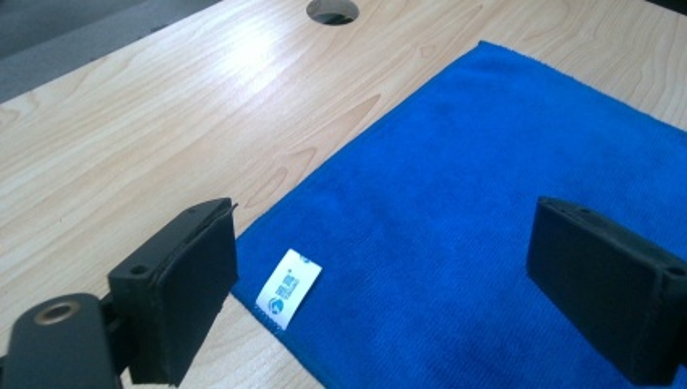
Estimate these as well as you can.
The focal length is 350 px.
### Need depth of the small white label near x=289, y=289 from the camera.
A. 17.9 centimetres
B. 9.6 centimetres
A.

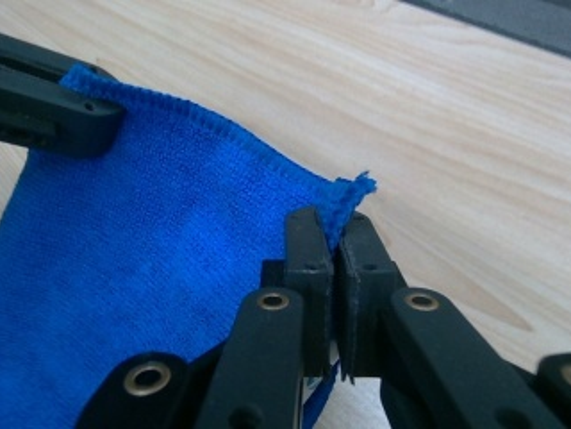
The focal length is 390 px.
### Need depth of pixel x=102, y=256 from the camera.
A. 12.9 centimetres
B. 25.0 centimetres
A.

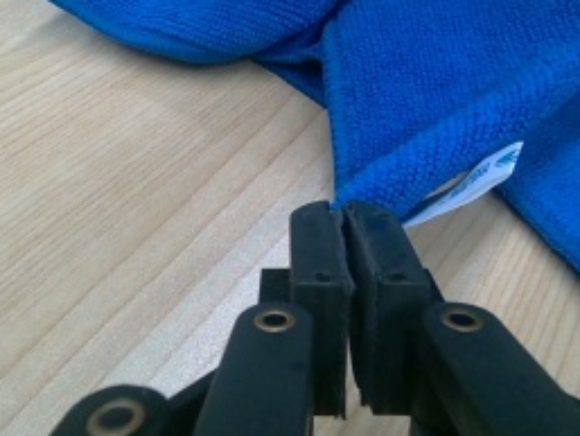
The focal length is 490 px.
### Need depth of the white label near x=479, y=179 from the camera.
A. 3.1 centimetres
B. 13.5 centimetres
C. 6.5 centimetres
B.

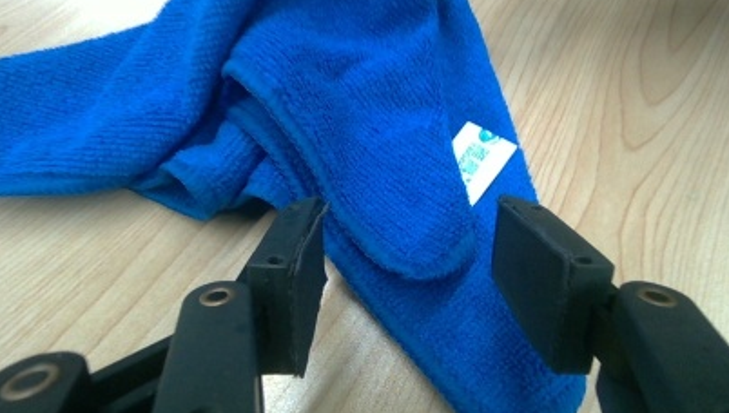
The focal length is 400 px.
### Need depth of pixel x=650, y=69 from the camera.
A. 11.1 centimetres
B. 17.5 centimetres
B.

